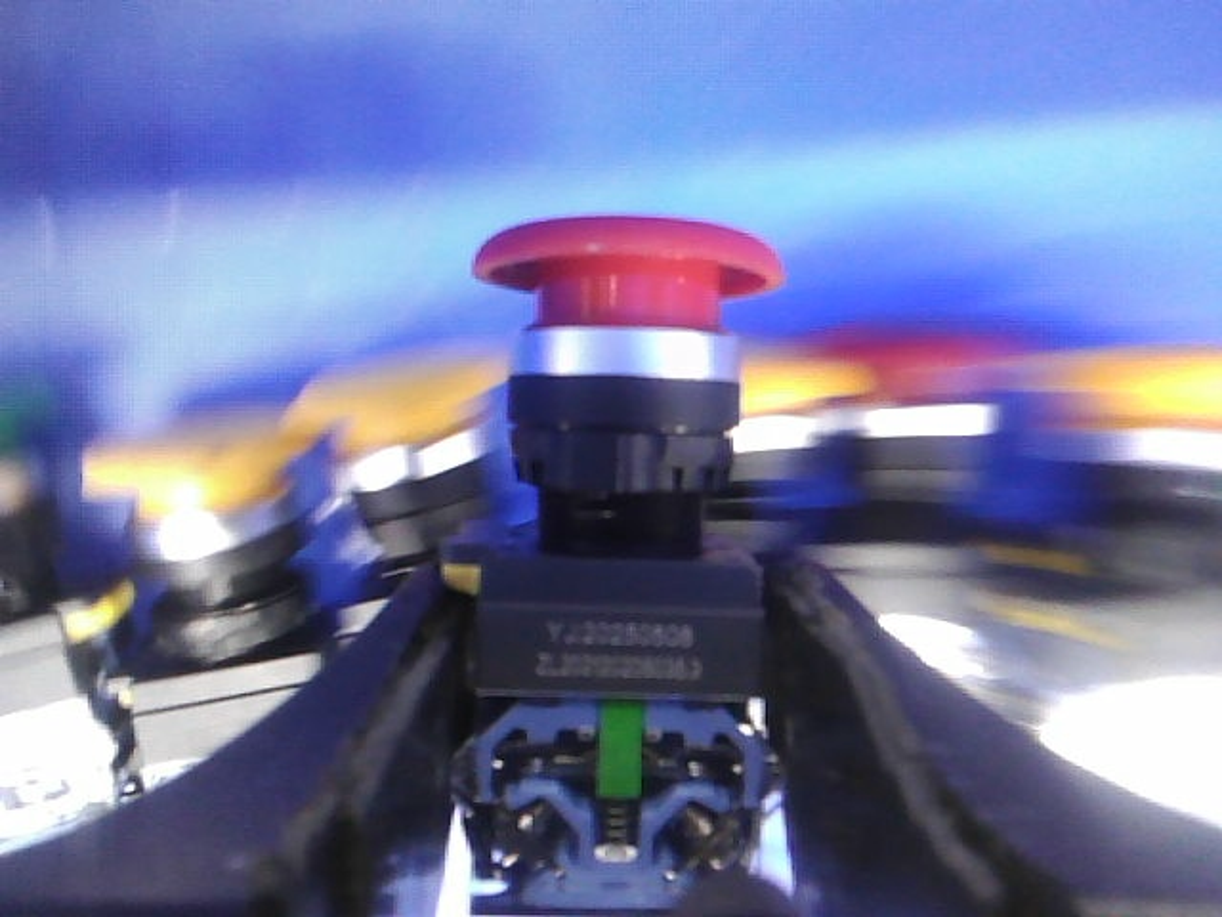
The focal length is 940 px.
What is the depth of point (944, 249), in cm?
19.4
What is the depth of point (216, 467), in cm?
15.4
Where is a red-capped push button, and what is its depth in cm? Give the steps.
Location: (646, 272)
Edges: (474, 268), (781, 275)
Apparent size = √((781 − 474)² + (275 − 268)²) = 307 px
Actual size ≈ 3.5 cm
Distance from the camera = focal length × actual size ÷ apparent size = 940 × 3.5 ÷ 307 = 10.7 cm
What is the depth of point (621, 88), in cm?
17.7
